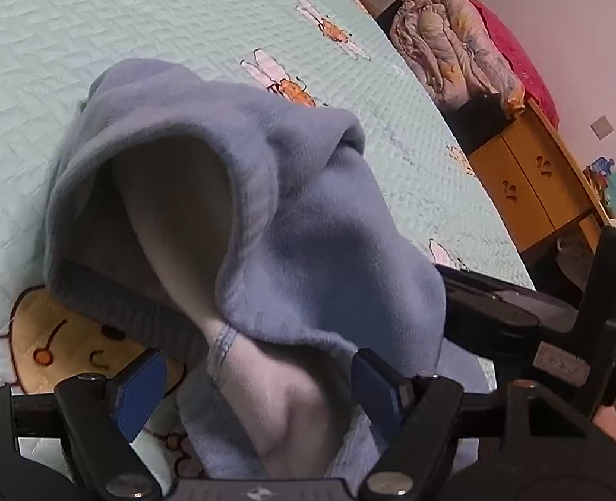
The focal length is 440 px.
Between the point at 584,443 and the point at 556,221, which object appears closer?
the point at 584,443

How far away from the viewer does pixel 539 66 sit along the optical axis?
188.4 cm

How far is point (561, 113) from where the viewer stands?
1.80m

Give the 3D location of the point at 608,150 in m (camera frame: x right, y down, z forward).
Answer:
(1.386, -0.445, 1.640)

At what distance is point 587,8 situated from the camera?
1683mm

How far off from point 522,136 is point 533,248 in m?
0.40

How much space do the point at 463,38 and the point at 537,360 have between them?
5.388 ft

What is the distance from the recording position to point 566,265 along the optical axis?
139.8cm

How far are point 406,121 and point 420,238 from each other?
0.33 meters

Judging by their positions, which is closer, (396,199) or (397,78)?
(396,199)

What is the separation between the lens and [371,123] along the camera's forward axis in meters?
0.63

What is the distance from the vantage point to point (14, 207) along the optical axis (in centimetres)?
19.0

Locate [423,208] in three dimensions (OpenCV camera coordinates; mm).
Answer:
(160, -56, 592)

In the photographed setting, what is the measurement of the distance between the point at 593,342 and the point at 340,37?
0.80 m

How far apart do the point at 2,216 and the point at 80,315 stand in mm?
66

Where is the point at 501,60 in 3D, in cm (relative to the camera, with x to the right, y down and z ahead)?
(73.2, -69.2, 141.7)

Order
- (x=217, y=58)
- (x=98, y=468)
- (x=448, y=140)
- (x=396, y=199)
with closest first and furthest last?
(x=98, y=468) → (x=217, y=58) → (x=396, y=199) → (x=448, y=140)

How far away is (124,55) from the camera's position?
0.32 metres

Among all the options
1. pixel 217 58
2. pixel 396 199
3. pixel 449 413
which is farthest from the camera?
pixel 396 199

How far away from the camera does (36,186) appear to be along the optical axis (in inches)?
8.11

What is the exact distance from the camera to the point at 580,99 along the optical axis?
5.702 ft

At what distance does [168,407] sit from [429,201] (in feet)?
1.68

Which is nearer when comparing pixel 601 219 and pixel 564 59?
pixel 601 219
